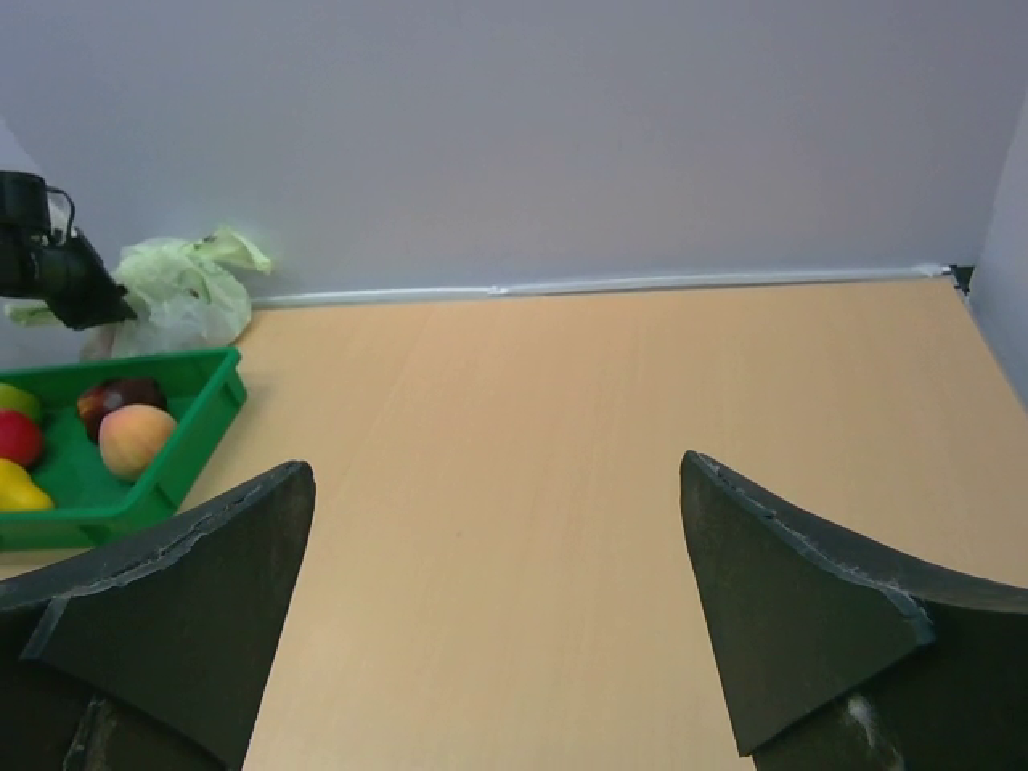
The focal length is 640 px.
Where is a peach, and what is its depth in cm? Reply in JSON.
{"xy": [137, 429], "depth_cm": 61.9}
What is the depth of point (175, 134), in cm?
80.8
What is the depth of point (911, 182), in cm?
62.9
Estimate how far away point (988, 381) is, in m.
0.54
